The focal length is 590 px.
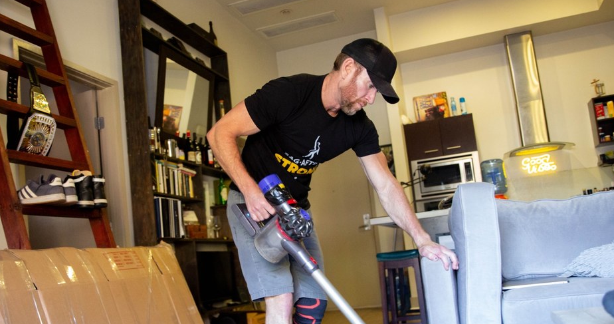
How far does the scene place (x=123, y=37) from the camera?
13.7 ft

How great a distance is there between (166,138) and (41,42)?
147 cm

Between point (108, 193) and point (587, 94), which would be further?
point (587, 94)

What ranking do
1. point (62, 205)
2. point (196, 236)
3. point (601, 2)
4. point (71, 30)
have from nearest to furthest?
point (62, 205)
point (71, 30)
point (196, 236)
point (601, 2)

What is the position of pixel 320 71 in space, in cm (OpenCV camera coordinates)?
(17, -116, 754)

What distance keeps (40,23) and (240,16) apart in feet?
11.2

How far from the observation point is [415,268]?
3939 millimetres

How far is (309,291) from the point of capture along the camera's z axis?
2144 millimetres

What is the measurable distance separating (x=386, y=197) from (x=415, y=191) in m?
4.81

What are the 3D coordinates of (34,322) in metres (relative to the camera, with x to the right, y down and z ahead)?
(-0.99, 0.58, 2.13)

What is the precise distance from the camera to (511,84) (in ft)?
23.3

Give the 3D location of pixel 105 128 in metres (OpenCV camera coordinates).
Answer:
(-1.40, -0.23, 4.07)

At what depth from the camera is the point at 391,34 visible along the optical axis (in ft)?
23.4

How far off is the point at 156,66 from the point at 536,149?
435 centimetres

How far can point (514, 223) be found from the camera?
2506 mm

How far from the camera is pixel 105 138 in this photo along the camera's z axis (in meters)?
4.06

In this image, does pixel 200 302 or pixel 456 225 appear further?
pixel 200 302

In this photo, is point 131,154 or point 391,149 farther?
point 391,149

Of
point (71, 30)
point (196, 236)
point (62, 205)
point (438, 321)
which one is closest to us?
point (438, 321)

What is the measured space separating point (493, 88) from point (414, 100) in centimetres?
95

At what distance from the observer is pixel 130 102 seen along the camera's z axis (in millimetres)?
4158

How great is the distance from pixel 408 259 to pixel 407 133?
312cm

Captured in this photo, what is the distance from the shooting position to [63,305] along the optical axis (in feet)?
7.45
